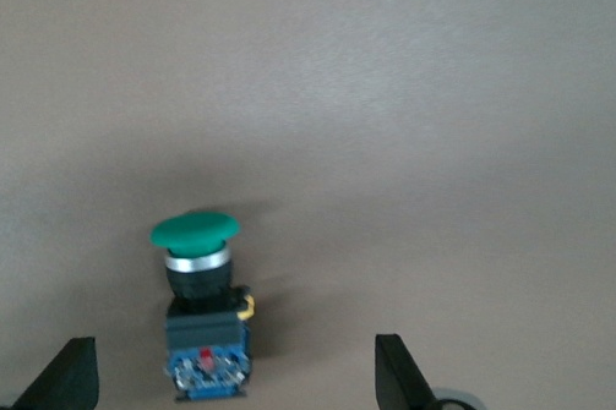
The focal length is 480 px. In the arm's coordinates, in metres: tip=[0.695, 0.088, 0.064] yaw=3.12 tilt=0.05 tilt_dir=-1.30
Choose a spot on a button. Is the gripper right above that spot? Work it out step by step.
Button: at (201, 307)
Going straight down, the gripper lands at: (242, 304)
Error right in the picture ≈ -0.017 m
Error up in the picture ≈ -0.001 m
Picture right, in the arm's axes = (cos(yaw), sin(yaw)) = (cos(3.12), sin(3.12)) = (-1.000, 0.022)
Picture up, in the arm's axes = (-sin(yaw), cos(yaw)) = (-0.022, -1.000)
Move = error right × picture right + error up × picture up = -0.017 × (-1.000, 0.022) + (-0.001) × (-0.022, -1.000) = (0.017, 0.001) m
Target = tip + move = (0.695, 0.088) + (0.017, 0.001) = (0.712, 0.089) m
Distance to move = √(0.017² + 0.001²) = 0.017 m
Lined up (within 0.02 m)? 0.017 < 0.02, so yes
